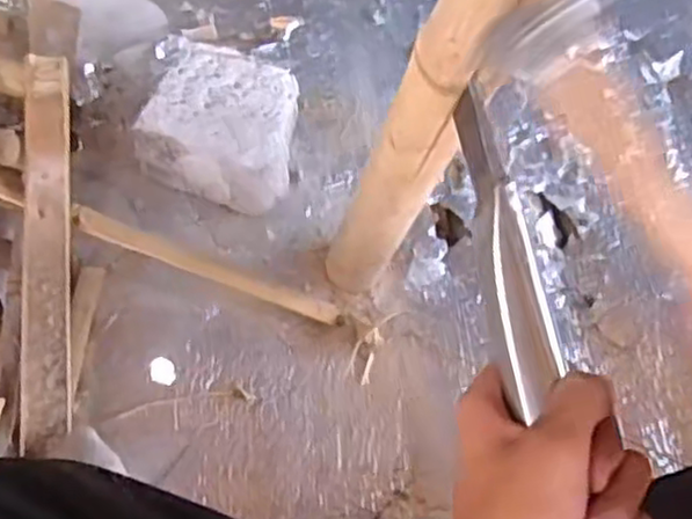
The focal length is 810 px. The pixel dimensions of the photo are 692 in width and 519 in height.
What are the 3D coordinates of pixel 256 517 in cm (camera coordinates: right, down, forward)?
(-6.6, 18.8, 58.9)

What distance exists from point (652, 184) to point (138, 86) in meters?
0.496

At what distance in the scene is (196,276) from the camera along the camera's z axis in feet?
2.206

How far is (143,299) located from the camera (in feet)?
2.184

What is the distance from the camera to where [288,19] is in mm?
854

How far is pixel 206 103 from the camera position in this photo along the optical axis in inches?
27.00

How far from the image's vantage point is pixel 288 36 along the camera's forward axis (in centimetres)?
82.9

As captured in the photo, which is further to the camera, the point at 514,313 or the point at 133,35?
the point at 133,35

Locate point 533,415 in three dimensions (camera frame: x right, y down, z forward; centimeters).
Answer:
(8.4, 7.0, 37.2)

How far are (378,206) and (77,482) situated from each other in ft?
0.867

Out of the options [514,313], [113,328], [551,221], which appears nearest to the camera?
[514,313]

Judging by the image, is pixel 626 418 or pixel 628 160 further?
pixel 628 160

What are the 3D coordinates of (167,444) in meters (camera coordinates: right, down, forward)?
(-0.136, 0.140, 0.606)

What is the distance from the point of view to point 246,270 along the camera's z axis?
0.687 metres

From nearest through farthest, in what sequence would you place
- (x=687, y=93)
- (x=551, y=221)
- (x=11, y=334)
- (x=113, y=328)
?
1. (x=11, y=334)
2. (x=113, y=328)
3. (x=551, y=221)
4. (x=687, y=93)

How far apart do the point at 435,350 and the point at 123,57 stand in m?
0.430

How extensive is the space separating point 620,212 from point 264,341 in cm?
34.2

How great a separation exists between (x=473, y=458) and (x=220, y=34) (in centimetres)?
60.7

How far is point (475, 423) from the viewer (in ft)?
1.240

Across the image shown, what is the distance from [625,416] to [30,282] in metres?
0.475

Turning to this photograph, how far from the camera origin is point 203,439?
613mm

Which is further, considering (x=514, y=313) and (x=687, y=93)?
(x=687, y=93)

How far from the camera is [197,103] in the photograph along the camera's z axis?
0.685 metres
